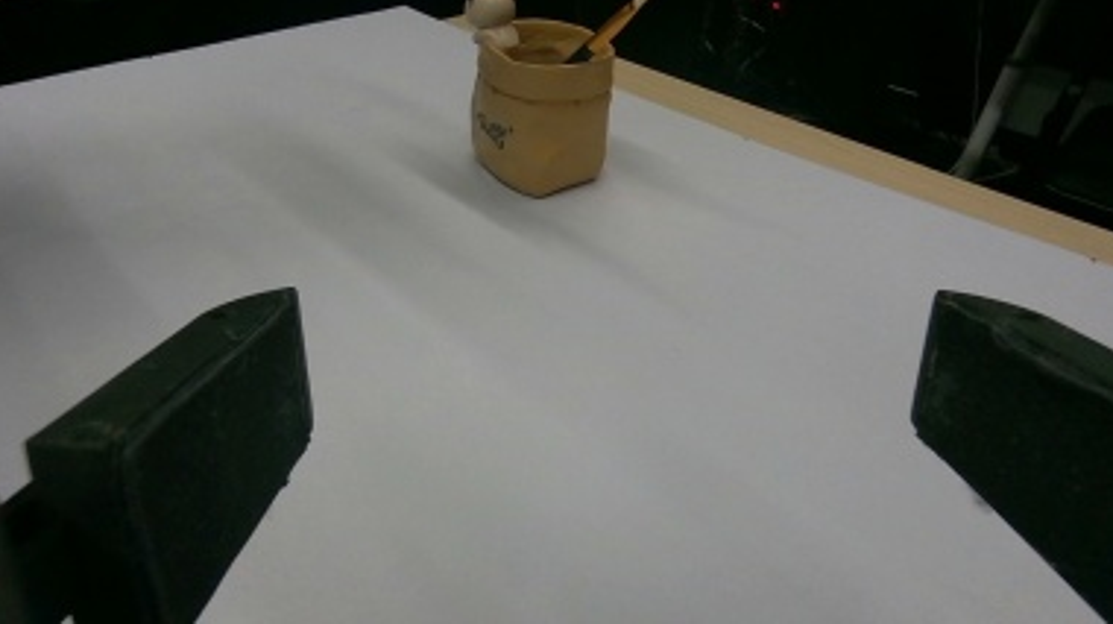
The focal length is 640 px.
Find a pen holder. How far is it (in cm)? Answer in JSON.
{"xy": [540, 101], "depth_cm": 32.1}
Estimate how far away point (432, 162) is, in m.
0.39
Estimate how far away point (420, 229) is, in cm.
32.9
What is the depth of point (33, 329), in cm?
26.0
